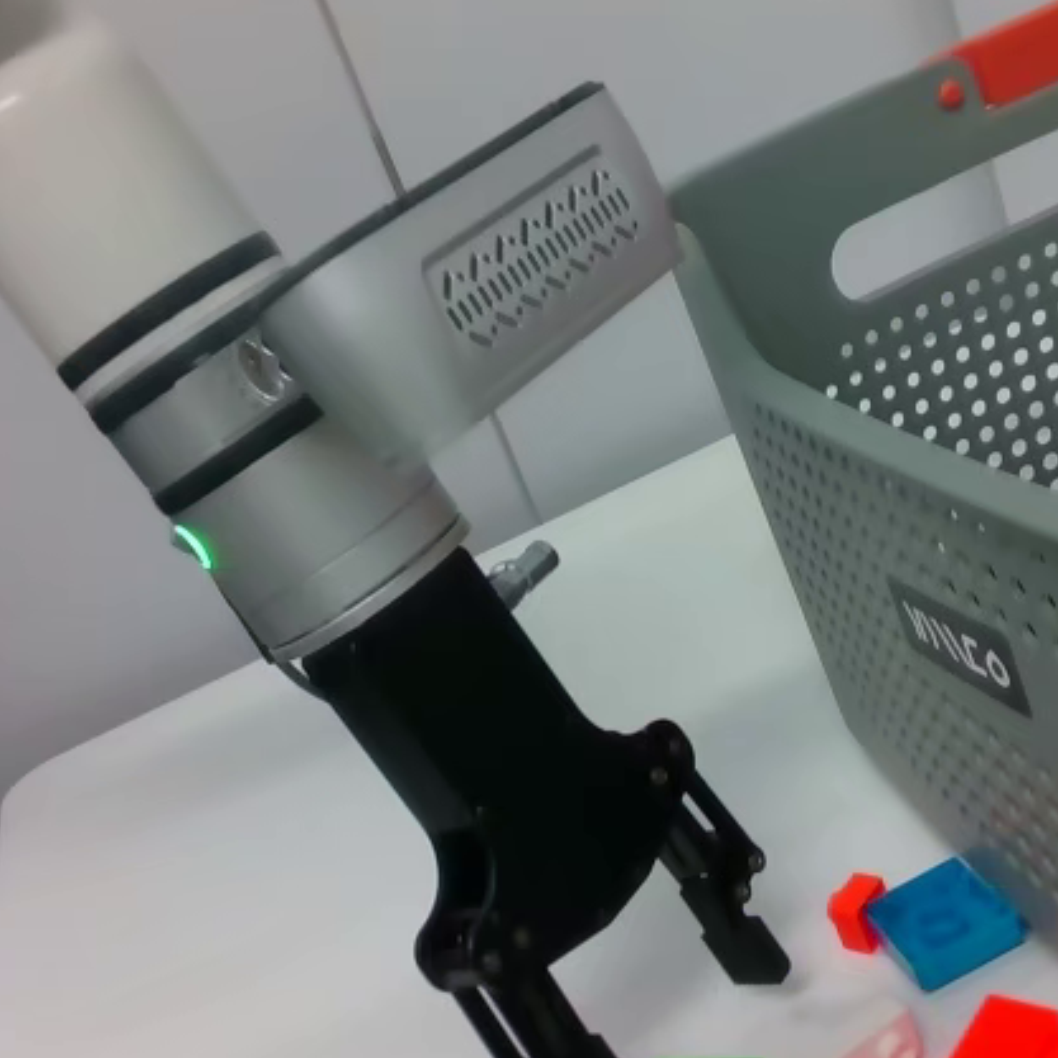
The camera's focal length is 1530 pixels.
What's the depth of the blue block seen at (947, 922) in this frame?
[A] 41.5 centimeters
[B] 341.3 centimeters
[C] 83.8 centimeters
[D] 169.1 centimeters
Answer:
[A] 41.5 centimeters
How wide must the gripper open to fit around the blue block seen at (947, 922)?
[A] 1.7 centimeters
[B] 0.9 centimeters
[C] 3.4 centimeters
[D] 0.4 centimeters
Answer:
[C] 3.4 centimeters
